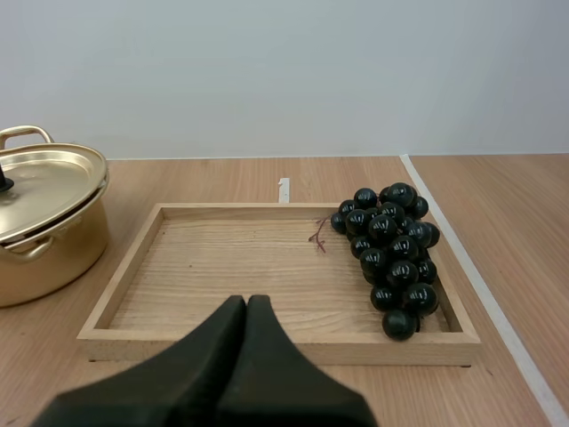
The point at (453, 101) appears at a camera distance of 43.4 centimetres.
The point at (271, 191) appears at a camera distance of 41.2 centimetres.
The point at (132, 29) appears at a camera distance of 38.9 centimetres.
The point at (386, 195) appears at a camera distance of 32.1 centimetres.
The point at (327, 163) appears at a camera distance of 46.6 centimetres.
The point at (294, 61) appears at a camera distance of 40.8 centimetres.
